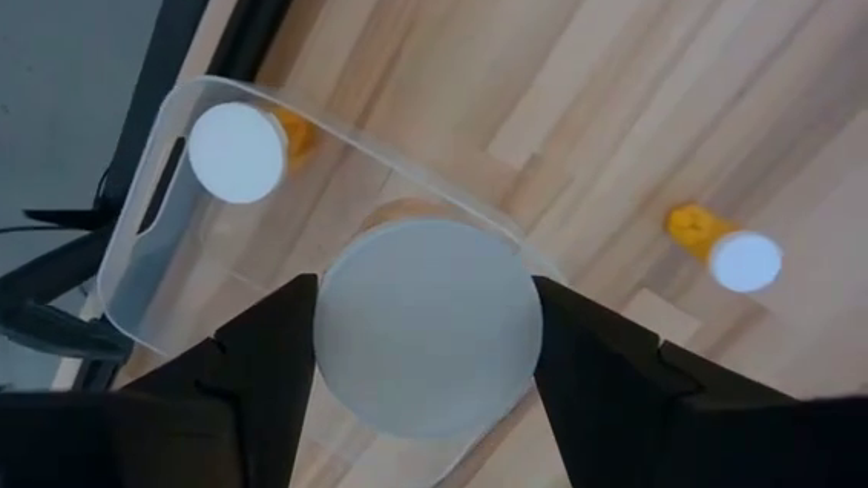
the white cap @ (235, 143)_width (millimeters): 46
viewer distance to the white cap @ (235, 143) (millimeters): 218
